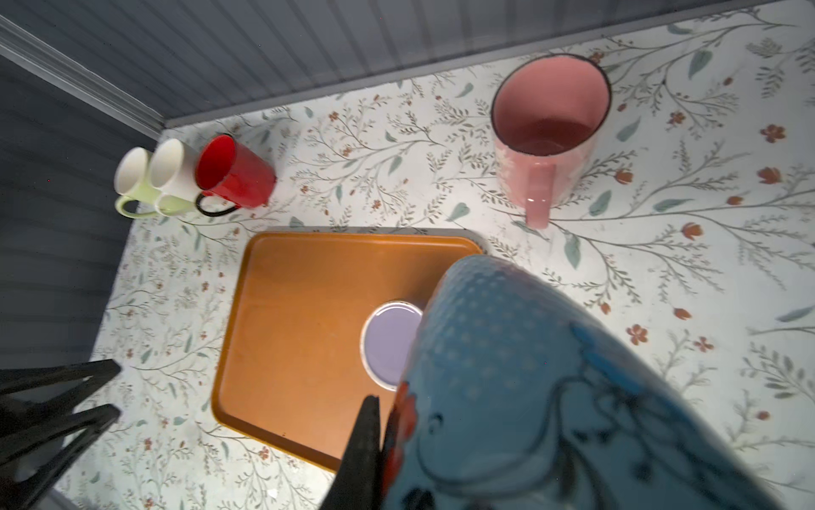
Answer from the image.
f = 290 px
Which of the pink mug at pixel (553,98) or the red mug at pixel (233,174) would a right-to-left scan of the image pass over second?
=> the red mug
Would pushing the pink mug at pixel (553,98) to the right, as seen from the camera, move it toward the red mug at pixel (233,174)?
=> no
